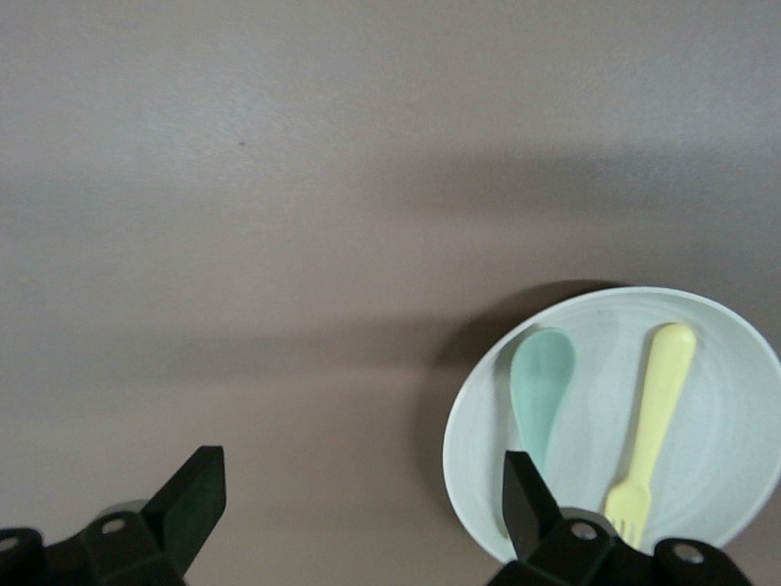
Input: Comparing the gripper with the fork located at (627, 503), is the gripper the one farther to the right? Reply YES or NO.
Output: NO
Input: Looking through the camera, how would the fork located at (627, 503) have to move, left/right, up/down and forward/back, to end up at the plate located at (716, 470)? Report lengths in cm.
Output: 5.5 centimetres right, 2.3 centimetres up and 0.4 centimetres back
